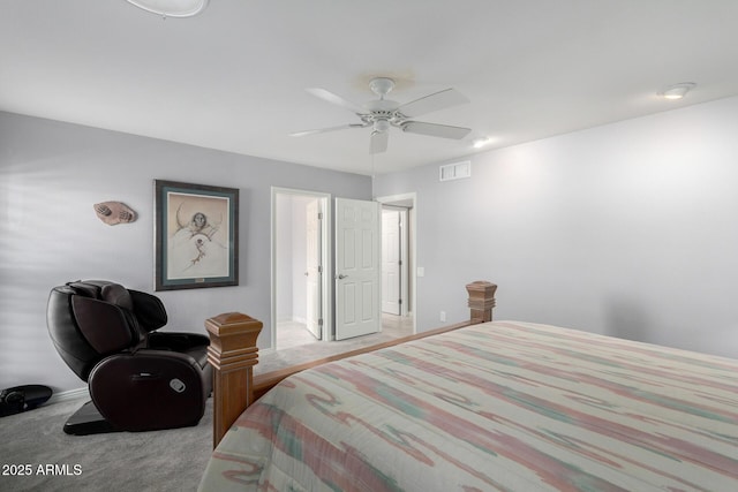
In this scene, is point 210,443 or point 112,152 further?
point 112,152

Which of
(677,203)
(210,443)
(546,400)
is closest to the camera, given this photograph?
(546,400)

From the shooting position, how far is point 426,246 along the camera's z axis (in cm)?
466

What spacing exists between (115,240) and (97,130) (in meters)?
1.03

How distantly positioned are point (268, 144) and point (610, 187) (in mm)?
3384

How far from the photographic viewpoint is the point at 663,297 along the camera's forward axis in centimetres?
281

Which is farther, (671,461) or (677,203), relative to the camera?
(677,203)

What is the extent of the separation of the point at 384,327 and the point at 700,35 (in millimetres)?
4691

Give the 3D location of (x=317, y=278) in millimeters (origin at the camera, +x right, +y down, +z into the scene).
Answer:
(-732, 461, 4848)

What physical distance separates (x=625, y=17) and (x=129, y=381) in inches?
140

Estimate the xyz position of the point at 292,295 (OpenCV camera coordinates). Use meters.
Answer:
(-1.38, 0.89, 6.12)

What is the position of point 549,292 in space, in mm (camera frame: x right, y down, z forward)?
(1845, 472, 3473)

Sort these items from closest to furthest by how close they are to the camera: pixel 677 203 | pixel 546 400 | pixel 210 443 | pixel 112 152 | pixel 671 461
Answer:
pixel 671 461
pixel 546 400
pixel 210 443
pixel 677 203
pixel 112 152

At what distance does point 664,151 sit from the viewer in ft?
9.18

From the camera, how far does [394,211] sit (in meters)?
6.41

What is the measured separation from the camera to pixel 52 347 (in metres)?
2.97

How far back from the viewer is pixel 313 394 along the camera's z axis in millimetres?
1223

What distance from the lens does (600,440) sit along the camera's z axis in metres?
0.93

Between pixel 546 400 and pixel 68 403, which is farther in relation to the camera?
pixel 68 403

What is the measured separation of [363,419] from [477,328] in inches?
53.6

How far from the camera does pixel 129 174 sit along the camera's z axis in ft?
10.9

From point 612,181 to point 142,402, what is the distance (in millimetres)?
4187

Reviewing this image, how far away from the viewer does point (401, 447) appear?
0.92 m
